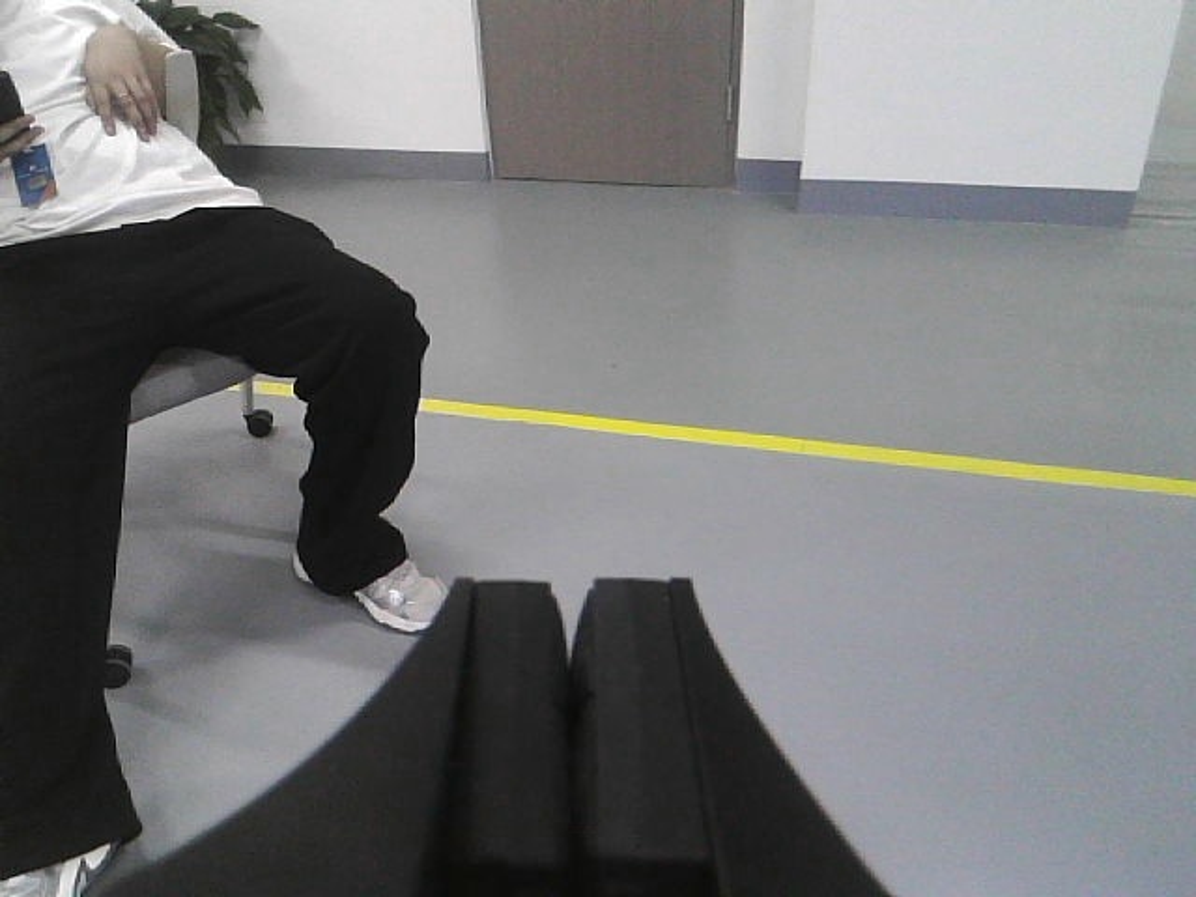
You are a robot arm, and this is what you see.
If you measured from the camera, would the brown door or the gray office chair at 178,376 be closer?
the gray office chair
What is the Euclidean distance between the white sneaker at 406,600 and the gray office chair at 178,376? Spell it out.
forty-five centimetres
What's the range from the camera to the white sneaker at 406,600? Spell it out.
one hundred thirty-eight centimetres
